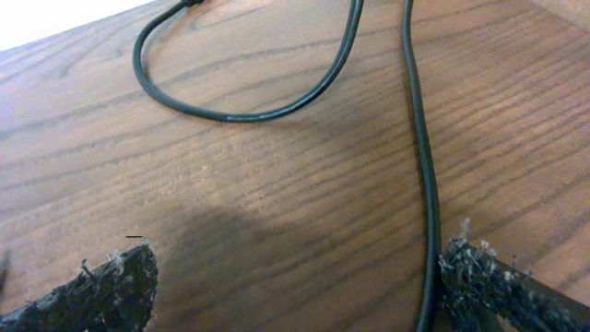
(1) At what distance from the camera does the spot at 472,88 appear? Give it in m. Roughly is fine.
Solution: 0.13 m
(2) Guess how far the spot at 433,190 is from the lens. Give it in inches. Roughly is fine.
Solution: 4 in
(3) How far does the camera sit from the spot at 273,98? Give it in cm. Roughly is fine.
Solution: 14 cm
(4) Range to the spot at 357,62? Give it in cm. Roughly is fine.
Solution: 15 cm
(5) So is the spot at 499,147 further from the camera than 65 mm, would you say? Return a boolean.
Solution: True
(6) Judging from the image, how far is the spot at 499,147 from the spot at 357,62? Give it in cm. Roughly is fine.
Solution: 7 cm
